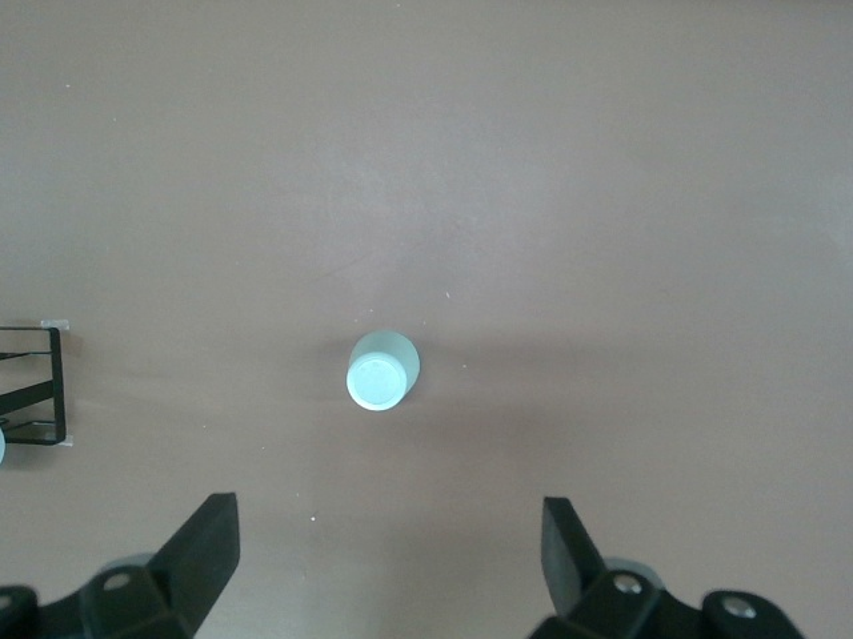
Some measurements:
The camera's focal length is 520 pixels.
- What is the fingertip distance to the light blue cup at (383,360) (meters)? Answer in JSON.
- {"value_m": 0.32}
